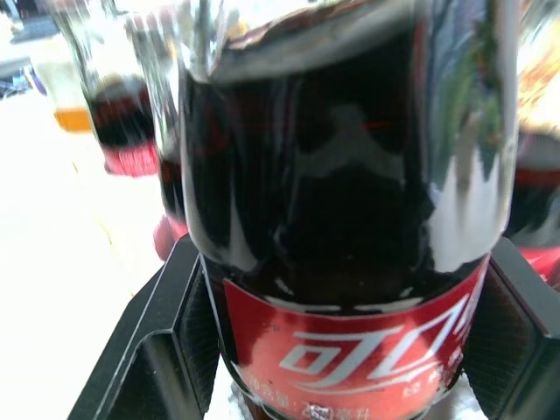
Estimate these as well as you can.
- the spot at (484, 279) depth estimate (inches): 2.6
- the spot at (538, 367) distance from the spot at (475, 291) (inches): 0.6
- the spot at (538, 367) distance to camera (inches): 2.2
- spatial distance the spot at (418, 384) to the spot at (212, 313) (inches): 1.6
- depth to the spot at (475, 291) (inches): 2.4
